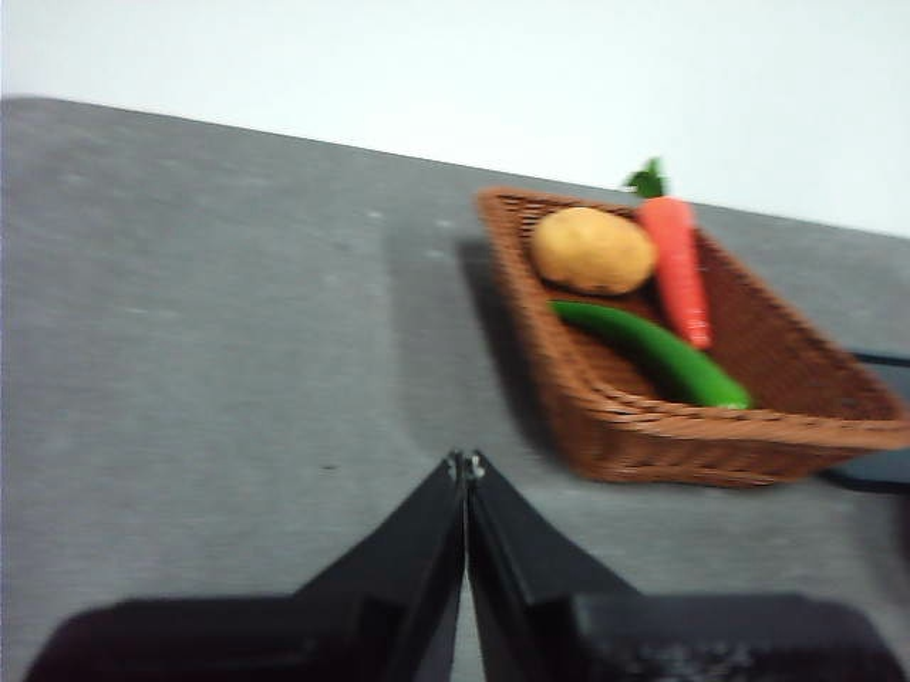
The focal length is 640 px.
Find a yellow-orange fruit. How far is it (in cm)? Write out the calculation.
Pixel: (593, 249)
Endpoints: (529, 251), (654, 251)
Size in pixels = 654 - 529 = 125 px
Actual size ≈ 9.0 cm
Depth = focal length × actual size / size in pixels = 640 × 9.0 / 125 = 46.1 cm
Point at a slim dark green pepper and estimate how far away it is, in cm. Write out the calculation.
Pixel: (654, 357)
Endpoints: (640, 368), (669, 329)
Size in pixels = √((669 - 640)² + (368 - 329)²) = 49 px
Actual size ≈ 3.0 cm
Depth = focal length × actual size / size in pixels = 640 × 3.0 / 49 = 39.2 cm
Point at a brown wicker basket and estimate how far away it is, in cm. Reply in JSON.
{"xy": [796, 428], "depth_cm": 29.2}
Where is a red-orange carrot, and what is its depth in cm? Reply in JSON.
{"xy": [676, 262], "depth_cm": 47.2}
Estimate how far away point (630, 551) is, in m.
0.292
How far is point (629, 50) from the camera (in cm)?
71.7
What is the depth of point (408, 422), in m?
0.335
